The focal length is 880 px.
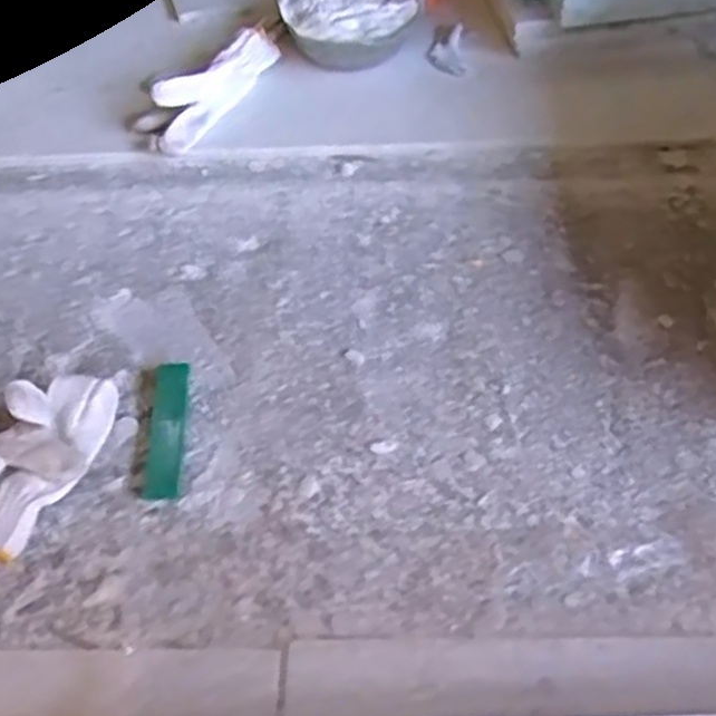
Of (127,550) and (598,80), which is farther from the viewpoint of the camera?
(598,80)

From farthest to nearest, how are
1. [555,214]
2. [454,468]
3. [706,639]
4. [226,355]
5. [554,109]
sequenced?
[554,109] → [555,214] → [226,355] → [454,468] → [706,639]

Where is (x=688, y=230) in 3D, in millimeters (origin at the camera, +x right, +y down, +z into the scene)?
(295, -114, 778)

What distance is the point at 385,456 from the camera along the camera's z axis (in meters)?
0.637

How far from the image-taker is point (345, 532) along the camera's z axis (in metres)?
0.601

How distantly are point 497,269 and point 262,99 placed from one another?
0.310 m

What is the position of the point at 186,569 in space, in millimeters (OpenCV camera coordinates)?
(-112, 139, 585)

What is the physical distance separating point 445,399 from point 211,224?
0.918ft

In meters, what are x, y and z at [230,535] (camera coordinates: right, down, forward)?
(-0.086, 0.121, 0.601)

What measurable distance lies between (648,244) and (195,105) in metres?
0.438

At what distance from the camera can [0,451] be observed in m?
0.618

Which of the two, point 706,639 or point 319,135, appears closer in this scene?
point 706,639

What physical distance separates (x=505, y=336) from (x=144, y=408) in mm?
286

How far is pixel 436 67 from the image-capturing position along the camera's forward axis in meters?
0.931

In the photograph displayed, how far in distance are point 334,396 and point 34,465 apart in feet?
0.707

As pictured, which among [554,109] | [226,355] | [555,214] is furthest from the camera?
[554,109]

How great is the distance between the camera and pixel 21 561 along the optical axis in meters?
0.587

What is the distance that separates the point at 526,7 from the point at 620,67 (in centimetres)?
12.2

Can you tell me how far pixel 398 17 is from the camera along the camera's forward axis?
91.1cm

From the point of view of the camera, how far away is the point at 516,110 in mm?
884

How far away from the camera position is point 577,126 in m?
0.868

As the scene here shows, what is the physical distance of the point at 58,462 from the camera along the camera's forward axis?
60.9 cm

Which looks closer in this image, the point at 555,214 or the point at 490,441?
the point at 490,441
